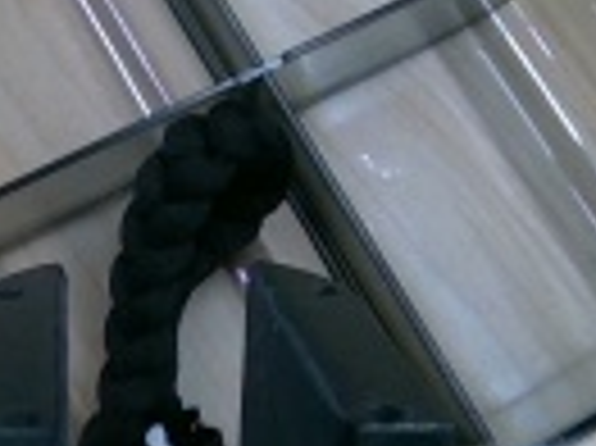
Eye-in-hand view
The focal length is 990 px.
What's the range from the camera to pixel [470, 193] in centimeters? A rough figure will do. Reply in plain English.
Pixel [470, 193] lies at roughly 18 cm from the camera.
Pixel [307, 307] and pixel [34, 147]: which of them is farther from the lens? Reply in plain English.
In terms of distance to the camera, between pixel [307, 307] and pixel [34, 147] the larger belongs to pixel [34, 147].
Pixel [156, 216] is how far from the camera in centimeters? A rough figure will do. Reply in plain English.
The photo places pixel [156, 216] at a depth of 14 cm.
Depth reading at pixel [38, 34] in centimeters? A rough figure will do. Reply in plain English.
The depth of pixel [38, 34] is 17 cm.
